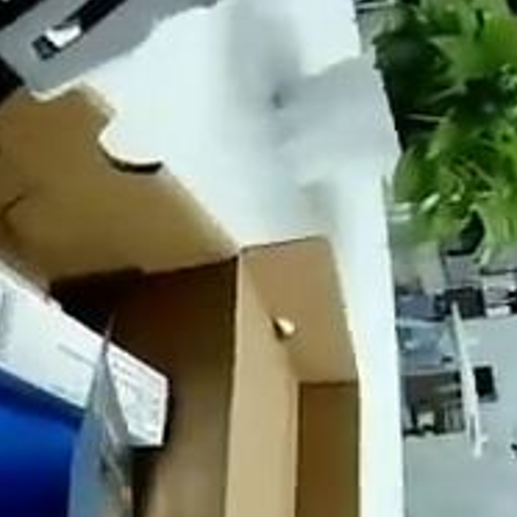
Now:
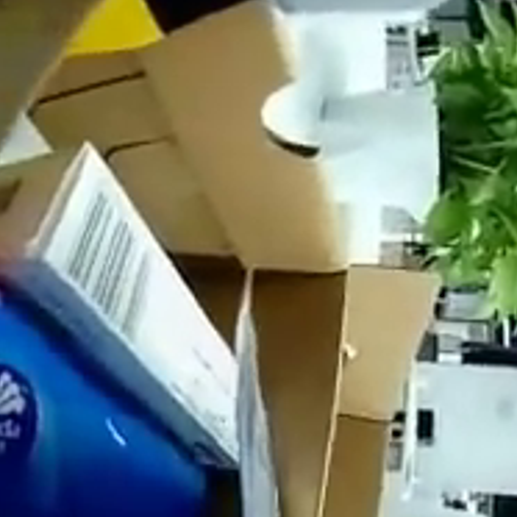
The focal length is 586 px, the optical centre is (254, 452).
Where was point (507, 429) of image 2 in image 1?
out of view
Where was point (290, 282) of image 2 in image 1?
[199, 275]
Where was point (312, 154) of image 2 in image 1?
[157, 167]
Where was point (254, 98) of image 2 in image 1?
[89, 140]
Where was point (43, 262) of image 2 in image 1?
out of view
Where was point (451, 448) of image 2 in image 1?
[514, 400]
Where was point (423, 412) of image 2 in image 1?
[480, 369]
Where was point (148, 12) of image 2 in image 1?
out of view
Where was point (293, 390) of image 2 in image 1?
[200, 370]
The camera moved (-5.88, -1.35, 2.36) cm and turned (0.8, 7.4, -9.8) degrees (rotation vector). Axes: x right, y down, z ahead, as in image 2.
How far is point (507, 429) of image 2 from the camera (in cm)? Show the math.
Same point in image 1: out of view, so can't triangulate
Depth by eye: about 486.3 cm
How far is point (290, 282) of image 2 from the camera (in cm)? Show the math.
Same point in image 1: (199, 275)
Lens distortion: too large to triangulate
Depth by eye: about 21.7 cm
